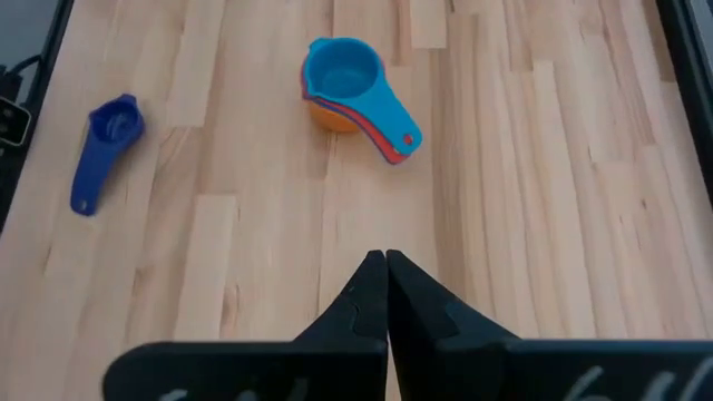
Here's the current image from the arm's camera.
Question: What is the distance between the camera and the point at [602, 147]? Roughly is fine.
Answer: Roughly 38 cm.

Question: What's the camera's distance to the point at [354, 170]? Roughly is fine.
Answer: Roughly 38 cm.

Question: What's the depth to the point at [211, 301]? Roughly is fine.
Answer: Roughly 35 cm.

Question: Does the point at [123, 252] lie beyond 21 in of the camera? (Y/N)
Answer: N.

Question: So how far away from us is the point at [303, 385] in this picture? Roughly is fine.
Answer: Roughly 4 cm.

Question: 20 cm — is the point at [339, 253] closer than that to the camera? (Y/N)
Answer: N.

